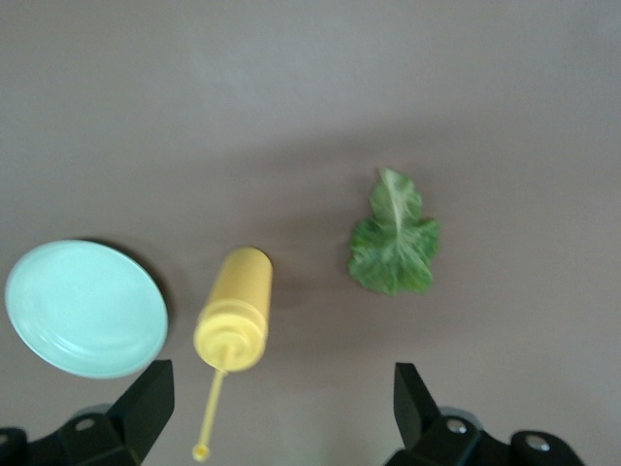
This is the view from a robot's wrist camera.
Point 430,323 sits 532 millimetres from the camera.
The 3D distance between point 88,298 and point 484,88 comes to 561 millimetres.
From the viewpoint of this photo, point 260,297 is 385 millimetres away.
The actual distance between point 260,297 and point 522,311 is close to 382 millimetres.
The distance between the camera and point 522,311 comes out to 529 millimetres.
Point 174,130 and point 104,231 are 160 millimetres apart.
Point 88,298 sits 496 millimetres from the camera.
Measured from the camera, point 104,231 is 472 millimetres away.
